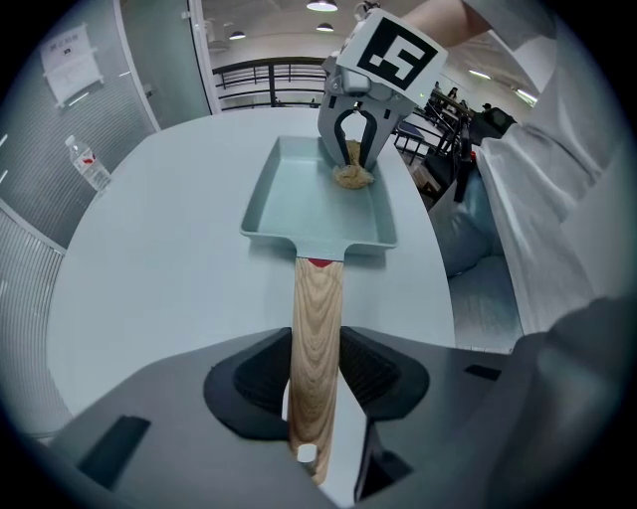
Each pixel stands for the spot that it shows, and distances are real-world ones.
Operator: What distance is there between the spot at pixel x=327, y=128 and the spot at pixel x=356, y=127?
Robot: 24.5 cm.
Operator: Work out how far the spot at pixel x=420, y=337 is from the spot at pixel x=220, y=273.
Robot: 23.1 cm.
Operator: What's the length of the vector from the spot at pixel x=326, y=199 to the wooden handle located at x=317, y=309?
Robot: 15.0 cm.
